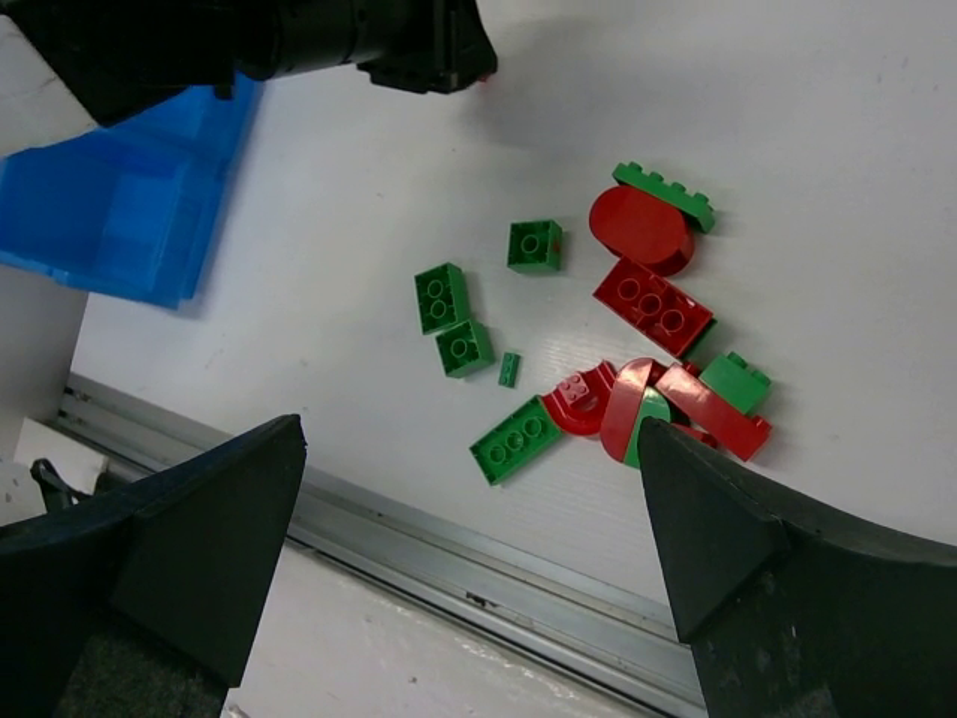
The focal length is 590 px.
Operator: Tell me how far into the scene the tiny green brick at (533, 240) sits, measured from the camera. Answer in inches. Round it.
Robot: 16 in
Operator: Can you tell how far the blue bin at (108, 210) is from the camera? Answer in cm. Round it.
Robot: 70 cm
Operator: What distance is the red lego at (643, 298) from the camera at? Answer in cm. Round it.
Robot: 33 cm
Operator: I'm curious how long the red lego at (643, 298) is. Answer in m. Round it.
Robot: 0.07 m
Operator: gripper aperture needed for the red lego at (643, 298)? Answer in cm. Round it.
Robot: 3 cm
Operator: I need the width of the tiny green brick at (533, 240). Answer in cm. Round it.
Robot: 4 cm
